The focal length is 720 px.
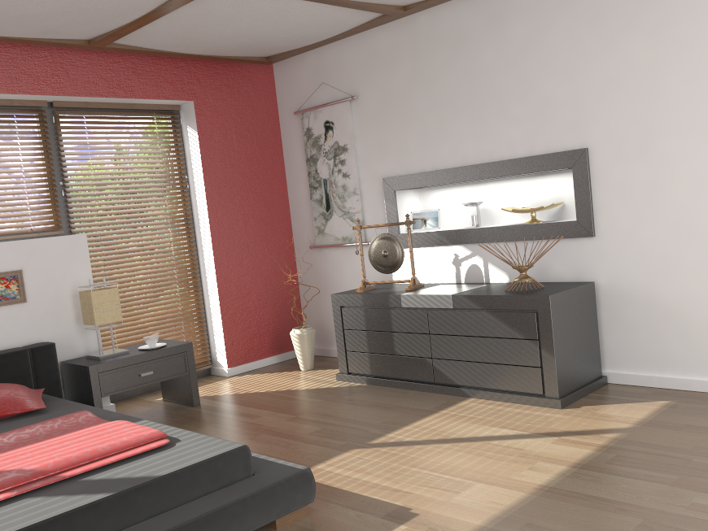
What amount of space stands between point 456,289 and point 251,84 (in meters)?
2.56

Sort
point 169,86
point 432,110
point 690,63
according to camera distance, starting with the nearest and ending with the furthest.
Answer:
point 690,63
point 432,110
point 169,86

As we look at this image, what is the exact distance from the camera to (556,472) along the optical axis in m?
2.94

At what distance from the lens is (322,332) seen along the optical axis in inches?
234

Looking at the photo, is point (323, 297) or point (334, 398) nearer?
point (334, 398)

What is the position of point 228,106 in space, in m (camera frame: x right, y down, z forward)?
(-0.97, -1.24, 5.64)

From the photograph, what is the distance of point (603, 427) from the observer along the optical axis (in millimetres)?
3421

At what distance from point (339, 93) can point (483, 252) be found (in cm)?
171

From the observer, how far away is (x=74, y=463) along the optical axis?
267 centimetres

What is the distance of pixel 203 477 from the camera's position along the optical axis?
263 centimetres

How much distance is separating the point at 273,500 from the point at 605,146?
105 inches

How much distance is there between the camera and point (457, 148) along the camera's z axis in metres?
4.74

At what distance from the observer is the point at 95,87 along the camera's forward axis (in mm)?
4895

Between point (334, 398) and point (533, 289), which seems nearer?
point (533, 289)

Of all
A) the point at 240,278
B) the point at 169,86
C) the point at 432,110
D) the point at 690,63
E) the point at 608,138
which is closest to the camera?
the point at 690,63

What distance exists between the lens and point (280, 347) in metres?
5.93

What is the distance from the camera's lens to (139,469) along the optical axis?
2.62m

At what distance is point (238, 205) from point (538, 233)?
242 cm

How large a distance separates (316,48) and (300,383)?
242 cm

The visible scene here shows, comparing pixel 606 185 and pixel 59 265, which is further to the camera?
pixel 59 265

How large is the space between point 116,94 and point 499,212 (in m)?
2.74

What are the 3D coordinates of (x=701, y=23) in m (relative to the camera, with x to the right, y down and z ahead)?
(1.74, -1.21, 3.58)

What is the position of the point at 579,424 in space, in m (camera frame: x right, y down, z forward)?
(1.10, 0.78, 3.51)
